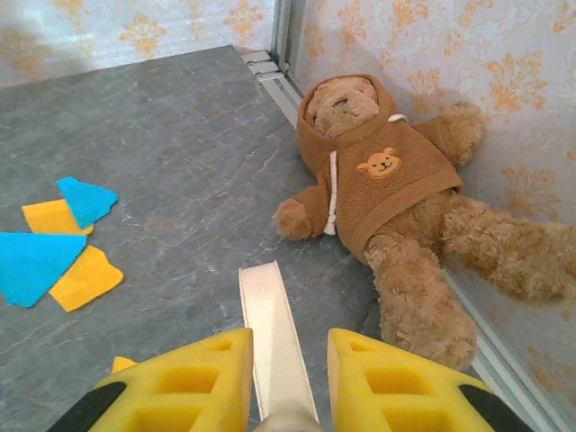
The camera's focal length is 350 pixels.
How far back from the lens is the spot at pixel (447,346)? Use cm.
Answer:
Roughly 22.8 cm
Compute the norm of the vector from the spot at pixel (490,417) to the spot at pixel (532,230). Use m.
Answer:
Roughly 0.232 m
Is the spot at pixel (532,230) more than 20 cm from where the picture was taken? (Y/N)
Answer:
Y
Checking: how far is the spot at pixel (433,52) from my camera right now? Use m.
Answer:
Roughly 0.331 m
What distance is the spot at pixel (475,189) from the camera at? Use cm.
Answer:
Roughly 34.2 cm
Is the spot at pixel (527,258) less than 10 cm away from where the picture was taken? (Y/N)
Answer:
N
